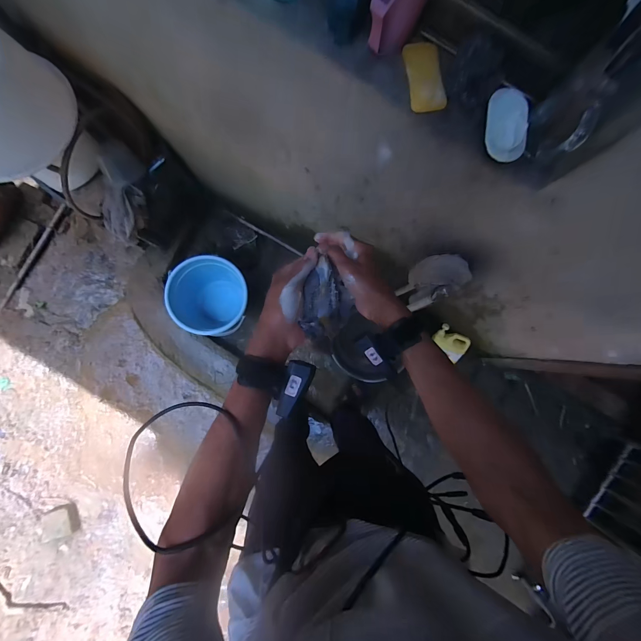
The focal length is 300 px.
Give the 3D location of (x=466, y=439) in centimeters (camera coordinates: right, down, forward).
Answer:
(16.6, 13.5, 33.8)

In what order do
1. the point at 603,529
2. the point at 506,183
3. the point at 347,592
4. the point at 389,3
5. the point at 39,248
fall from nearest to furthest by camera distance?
the point at 347,592 < the point at 389,3 < the point at 506,183 < the point at 603,529 < the point at 39,248

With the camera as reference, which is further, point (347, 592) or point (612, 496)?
point (612, 496)

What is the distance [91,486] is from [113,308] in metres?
0.821

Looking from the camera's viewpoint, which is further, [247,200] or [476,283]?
[247,200]

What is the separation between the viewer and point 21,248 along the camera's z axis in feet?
4.740

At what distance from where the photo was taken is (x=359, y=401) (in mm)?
1298

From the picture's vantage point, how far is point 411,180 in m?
0.609

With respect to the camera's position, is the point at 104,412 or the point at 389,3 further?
the point at 104,412

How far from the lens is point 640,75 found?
1.146 ft

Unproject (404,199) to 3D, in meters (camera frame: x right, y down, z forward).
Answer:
(0.188, -0.272, 0.672)

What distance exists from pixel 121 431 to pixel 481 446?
1.592 m

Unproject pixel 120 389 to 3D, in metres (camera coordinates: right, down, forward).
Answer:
(-0.940, 0.323, 1.400)

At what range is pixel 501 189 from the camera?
511 millimetres

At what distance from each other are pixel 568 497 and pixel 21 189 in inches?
113.30

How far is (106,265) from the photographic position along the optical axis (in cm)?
150.0

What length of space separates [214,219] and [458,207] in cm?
117.0

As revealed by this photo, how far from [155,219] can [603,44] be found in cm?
139.4

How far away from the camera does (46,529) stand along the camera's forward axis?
1.317 meters

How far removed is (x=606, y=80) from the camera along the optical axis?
0.344 metres

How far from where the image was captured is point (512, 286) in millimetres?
750

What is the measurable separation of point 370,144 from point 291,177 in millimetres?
337

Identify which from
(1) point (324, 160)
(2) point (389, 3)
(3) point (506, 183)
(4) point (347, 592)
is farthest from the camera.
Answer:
(1) point (324, 160)
